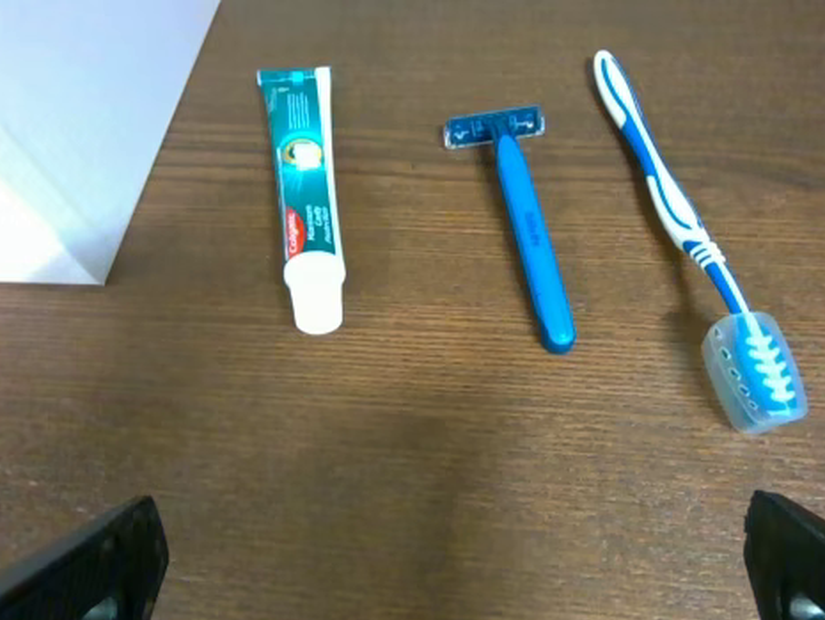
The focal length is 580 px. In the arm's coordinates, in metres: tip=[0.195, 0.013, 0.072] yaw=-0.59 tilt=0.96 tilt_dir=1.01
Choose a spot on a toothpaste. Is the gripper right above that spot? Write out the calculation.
Toothpaste: at (297, 87)
Where the gripper would land: (451, 584)
Gap right in the image ≈ -0.070 m
Gap up in the image ≈ 0.205 m
Image right, in the arm's axes = (cos(yaw), sin(yaw)) = (cos(-0.59), sin(-0.59)) = (0.831, -0.556)
Image up, in the arm's axes = (-sin(yaw), cos(yaw)) = (0.556, 0.831)
Move = gap right * image right + gap up * image up = -0.070 * (0.831, -0.556) + 0.205 * (0.556, 0.831) = (0.056, 0.209) m
New position = tip + move = (0.195, 0.013) + (0.056, 0.209) = (0.251, 0.222) m
Distance to move = sqrt(0.056^2 + 0.209^2) = 0.216 m
Lined up (within 0.02 m)? 0.216 >= 0.02, so no
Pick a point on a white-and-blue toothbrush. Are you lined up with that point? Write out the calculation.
White-and-blue toothbrush: at (751, 365)
Where the gripper would land: (451, 584)
Gap right in the image ≈ 0.091 m
Gap up in the image ≈ 0.058 m
Image right, in the arm's axes = (cos(yaw), sin(yaw)) = (cos(-0.59), sin(-0.59)) = (0.831, -0.556)
Image up, in the arm's axes = (-sin(yaw), cos(yaw)) = (0.556, 0.831)
Move = gap right * image right + gap up * image up = 0.091 * (0.831, -0.556) + 0.058 * (0.556, 0.831) = (0.108, -0.002) m
New position = tip + move = (0.195, 0.013) + (0.108, -0.002) = (0.303, 0.011) m
Distance to move = sqrt(0.108^2 + (-0.002)^2) = 0.108 m
Lined up (within 0.02 m)? 0.108 >= 0.02, so no
